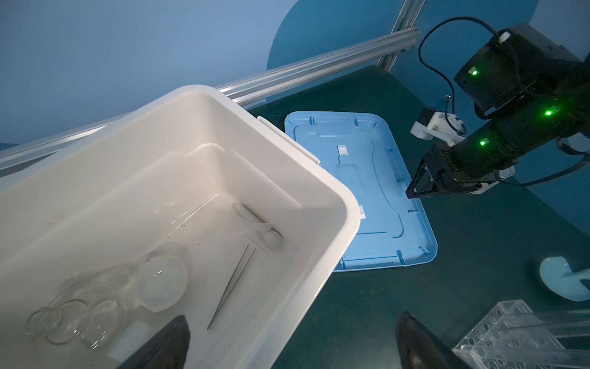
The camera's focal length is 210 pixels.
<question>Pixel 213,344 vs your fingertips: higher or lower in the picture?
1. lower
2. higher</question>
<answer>1.</answer>
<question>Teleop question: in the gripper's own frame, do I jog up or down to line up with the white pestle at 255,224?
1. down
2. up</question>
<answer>1.</answer>
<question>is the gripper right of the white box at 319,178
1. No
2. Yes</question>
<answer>1.</answer>
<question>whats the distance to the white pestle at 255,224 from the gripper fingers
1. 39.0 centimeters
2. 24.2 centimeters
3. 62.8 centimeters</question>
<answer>2.</answer>
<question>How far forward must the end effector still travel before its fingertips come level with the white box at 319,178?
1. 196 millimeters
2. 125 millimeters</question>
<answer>2.</answer>
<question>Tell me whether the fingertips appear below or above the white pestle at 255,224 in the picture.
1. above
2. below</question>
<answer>2.</answer>
